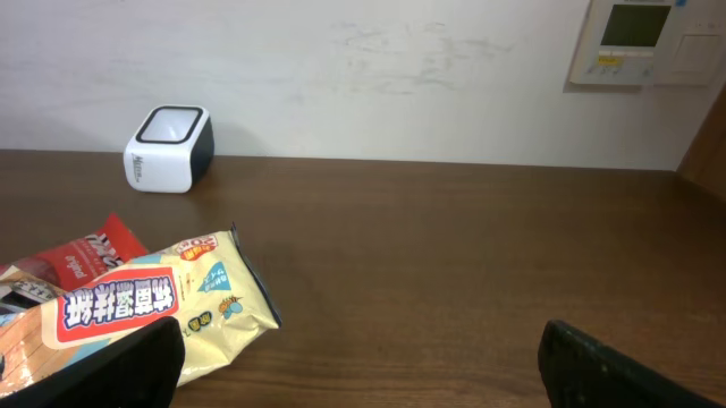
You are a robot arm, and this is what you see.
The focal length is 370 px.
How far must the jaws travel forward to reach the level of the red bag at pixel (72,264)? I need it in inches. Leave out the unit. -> 7.5
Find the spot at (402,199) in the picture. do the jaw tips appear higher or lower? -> Lower.
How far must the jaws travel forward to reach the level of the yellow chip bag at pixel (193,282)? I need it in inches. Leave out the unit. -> 6.5
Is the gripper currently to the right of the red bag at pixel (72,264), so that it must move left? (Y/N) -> Y.
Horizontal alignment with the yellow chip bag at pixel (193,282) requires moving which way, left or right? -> left
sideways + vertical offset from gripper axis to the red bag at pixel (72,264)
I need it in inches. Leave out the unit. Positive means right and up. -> (-9.8, -4.3)
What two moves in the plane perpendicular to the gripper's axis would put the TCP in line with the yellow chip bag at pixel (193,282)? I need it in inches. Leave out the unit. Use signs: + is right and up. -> (-5.2, -4.2)
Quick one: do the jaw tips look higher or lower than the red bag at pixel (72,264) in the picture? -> Lower.
